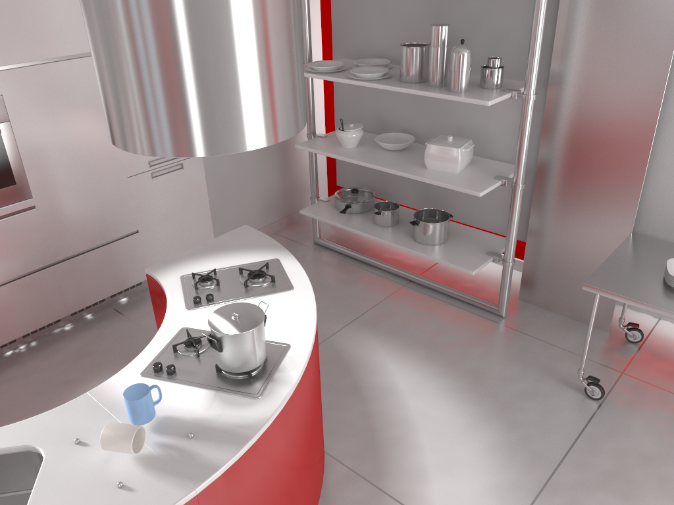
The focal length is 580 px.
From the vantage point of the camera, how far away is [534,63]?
303 cm

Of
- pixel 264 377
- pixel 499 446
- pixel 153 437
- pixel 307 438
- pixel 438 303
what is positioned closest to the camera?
pixel 153 437

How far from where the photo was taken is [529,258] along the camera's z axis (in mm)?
3791

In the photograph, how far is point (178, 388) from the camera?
77.0 inches

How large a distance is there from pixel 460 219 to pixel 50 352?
283 centimetres

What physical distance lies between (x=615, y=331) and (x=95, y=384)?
3124 mm

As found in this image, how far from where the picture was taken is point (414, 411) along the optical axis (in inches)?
120

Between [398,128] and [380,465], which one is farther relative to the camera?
[398,128]

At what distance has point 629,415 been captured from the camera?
2988mm

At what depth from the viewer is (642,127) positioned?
3045mm

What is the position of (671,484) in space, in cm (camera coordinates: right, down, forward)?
(150, 104, 261)

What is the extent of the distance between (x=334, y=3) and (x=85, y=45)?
174 cm

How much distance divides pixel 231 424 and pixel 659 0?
2733mm

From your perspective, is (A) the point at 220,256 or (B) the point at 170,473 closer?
(B) the point at 170,473

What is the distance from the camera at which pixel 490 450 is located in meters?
2.81

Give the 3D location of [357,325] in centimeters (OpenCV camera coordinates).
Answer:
(13, 47, 376)

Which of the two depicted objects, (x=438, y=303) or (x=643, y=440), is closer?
(x=643, y=440)

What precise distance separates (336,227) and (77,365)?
2.37m

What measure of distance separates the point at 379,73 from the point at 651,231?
181 cm

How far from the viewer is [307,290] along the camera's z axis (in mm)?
2484

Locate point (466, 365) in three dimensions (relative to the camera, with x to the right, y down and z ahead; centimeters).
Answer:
(75, 66, 337)

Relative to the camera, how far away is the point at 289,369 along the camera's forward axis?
6.64 feet

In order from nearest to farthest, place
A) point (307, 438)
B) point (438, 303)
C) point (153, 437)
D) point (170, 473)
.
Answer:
point (170, 473) < point (153, 437) < point (307, 438) < point (438, 303)
